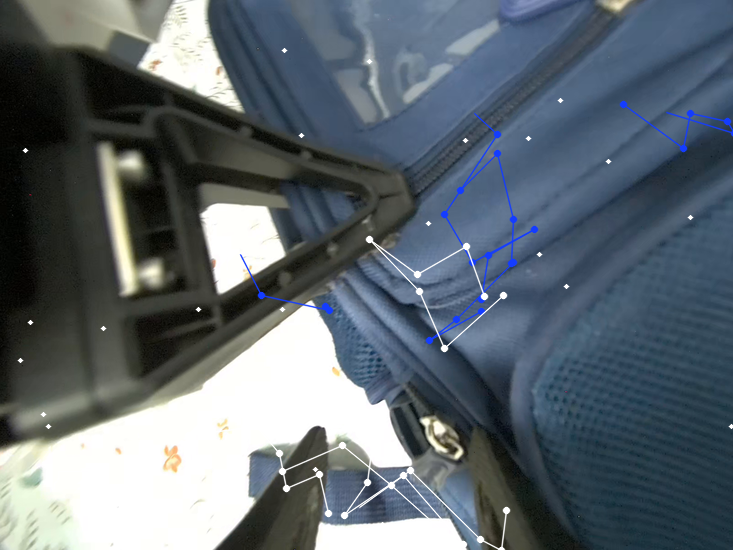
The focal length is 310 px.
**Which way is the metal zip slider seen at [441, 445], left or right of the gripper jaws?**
right

